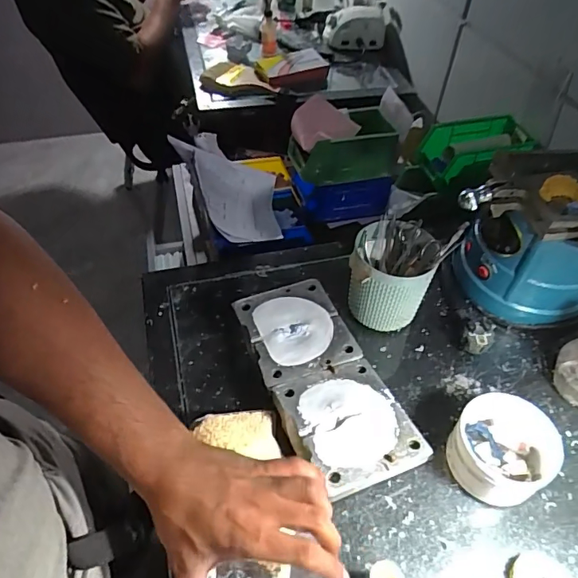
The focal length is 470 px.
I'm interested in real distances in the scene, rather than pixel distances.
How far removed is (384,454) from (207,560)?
0.184 m

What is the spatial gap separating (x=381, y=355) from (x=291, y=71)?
79.2 centimetres

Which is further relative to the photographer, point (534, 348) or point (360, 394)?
point (534, 348)

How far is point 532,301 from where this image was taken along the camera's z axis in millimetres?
583

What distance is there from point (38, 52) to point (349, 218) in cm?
106.4

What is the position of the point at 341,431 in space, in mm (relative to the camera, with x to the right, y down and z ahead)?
(51, 138, 458)

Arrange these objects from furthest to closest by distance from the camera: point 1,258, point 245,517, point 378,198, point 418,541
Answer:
point 378,198 > point 418,541 > point 245,517 > point 1,258

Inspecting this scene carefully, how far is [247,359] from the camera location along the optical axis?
22.23 inches

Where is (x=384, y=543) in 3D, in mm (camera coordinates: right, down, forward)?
(90, 237, 441)

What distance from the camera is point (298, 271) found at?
2.213 feet

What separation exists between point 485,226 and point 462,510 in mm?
351

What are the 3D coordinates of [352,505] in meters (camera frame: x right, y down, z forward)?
(0.062, 0.213, 0.465)

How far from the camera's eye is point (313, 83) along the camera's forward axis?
106.2 centimetres

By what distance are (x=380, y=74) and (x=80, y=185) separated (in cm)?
147.3

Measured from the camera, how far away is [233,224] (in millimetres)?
718

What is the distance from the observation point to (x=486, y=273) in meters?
0.602

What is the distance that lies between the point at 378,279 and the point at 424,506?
0.235m

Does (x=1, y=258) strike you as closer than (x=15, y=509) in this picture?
No

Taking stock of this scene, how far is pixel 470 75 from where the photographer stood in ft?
3.359

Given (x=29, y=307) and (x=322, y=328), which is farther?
(x=322, y=328)

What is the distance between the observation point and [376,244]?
58.8 cm

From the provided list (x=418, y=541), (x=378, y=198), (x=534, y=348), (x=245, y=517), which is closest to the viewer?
(x=245, y=517)

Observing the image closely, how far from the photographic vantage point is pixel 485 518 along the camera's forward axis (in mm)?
458
